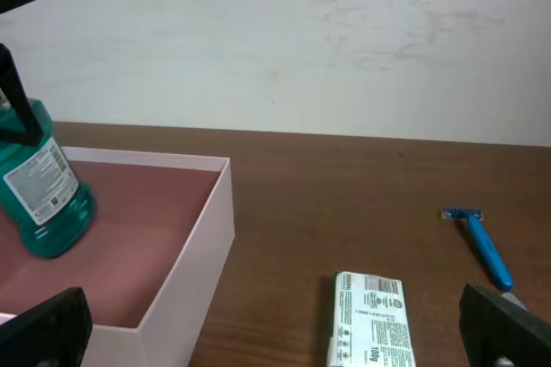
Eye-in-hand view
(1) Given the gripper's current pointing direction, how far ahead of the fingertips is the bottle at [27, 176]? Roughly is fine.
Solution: 20 cm
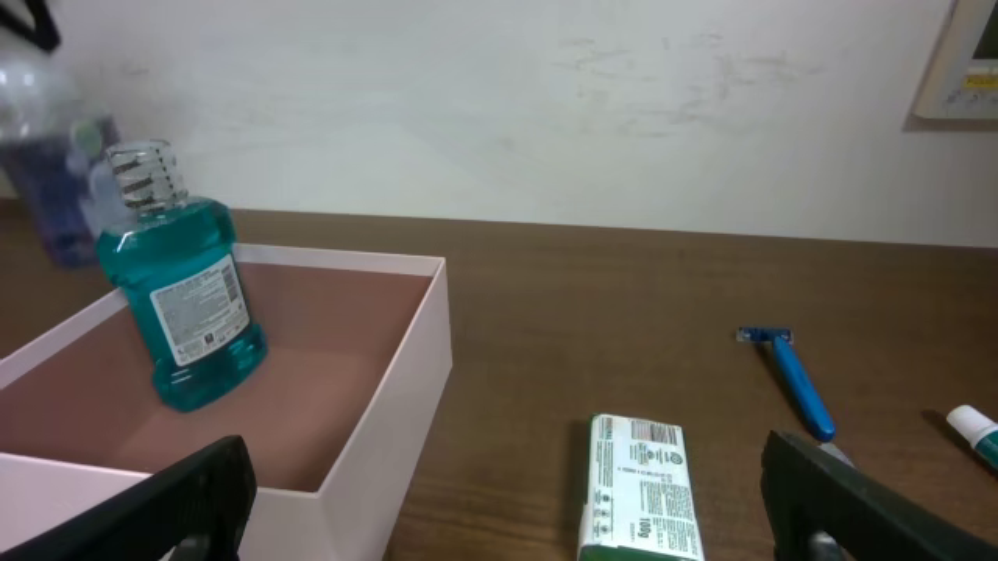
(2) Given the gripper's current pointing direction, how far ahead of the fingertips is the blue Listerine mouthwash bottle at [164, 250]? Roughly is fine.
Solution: 21 cm
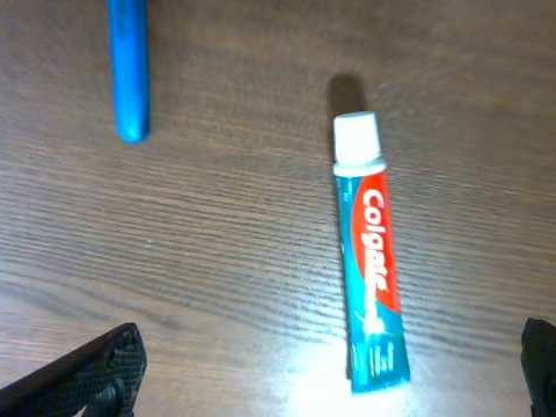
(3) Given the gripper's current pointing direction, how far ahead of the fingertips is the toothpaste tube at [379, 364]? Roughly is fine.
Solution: 6 cm
